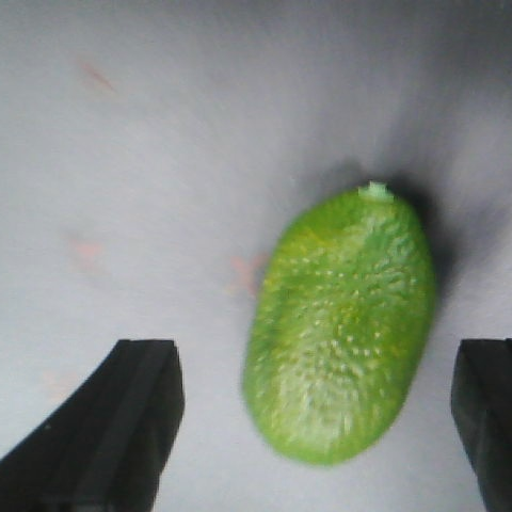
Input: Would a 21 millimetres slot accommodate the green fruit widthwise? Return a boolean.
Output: False
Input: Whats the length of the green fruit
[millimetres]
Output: 83 millimetres
